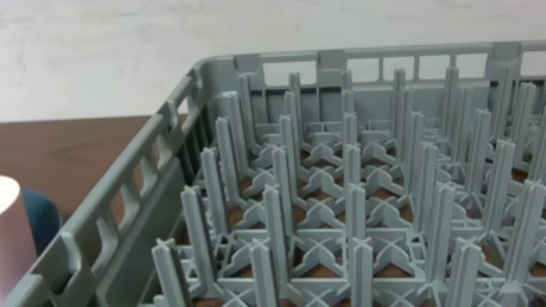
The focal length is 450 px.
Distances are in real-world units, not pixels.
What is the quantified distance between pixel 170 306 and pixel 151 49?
41.3 cm

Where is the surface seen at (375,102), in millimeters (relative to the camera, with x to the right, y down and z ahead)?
(115, -56, 503)

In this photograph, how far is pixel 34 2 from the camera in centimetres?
58.8

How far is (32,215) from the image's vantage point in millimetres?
383

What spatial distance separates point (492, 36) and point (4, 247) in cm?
55.0

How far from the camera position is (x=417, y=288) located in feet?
0.991

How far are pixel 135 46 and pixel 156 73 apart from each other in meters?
0.042

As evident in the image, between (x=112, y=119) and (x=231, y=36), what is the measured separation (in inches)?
8.24

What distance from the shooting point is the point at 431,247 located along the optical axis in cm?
29.7

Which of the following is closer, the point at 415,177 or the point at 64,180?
the point at 415,177

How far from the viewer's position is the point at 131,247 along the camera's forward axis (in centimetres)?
30.8

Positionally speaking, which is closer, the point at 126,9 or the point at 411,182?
the point at 411,182

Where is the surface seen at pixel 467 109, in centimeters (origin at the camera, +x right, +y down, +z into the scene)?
(20.4, -4.6, 46.6)

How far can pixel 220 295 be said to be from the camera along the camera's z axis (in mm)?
312

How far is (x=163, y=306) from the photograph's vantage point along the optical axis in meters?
0.308

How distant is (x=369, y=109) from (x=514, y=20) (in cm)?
21.9

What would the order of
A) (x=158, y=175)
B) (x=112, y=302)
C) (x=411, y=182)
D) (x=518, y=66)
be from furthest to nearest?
(x=518, y=66) → (x=411, y=182) → (x=158, y=175) → (x=112, y=302)

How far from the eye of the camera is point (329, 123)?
50.4 cm

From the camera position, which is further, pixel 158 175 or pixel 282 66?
pixel 282 66

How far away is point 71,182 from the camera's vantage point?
0.496m

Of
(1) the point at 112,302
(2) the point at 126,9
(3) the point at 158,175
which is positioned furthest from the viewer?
(2) the point at 126,9

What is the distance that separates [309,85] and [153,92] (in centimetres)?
23.7

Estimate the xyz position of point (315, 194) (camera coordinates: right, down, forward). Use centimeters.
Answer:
(4.0, 3.9, 42.1)
